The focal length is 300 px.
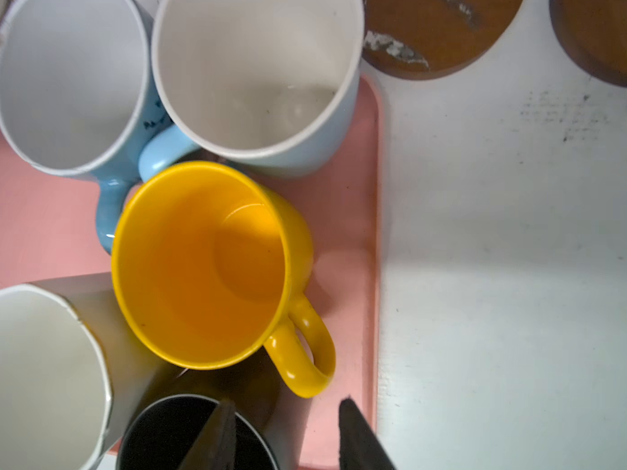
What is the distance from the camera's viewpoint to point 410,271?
0.698ft

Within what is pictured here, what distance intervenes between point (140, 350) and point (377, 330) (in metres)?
0.143

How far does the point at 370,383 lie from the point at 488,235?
12.0cm

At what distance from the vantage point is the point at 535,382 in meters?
0.205

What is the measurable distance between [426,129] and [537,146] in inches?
2.62

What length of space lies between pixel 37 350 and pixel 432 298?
0.771 ft

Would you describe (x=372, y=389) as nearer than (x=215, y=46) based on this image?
No

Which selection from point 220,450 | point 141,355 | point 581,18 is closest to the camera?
point 220,450

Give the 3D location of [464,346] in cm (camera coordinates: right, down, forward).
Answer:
(9.8, 6.9, 20.9)

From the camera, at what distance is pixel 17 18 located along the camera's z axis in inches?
4.99

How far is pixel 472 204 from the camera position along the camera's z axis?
209mm

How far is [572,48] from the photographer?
0.199 m

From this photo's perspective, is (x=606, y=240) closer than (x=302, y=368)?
No

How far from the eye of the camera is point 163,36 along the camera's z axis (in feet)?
0.393

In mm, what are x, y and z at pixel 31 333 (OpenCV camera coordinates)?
(-147, 48, 143)

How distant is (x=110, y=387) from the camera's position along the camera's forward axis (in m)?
0.113

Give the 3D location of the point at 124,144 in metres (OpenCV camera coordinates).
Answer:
(-0.080, -0.035, 0.122)

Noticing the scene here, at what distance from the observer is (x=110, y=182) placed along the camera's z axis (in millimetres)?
138

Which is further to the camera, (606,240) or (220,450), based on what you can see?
(606,240)

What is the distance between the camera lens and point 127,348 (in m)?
0.125

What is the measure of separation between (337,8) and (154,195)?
0.348ft

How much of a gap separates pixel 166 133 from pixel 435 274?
0.588 feet

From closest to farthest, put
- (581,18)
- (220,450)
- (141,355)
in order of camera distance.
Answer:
(220,450), (141,355), (581,18)
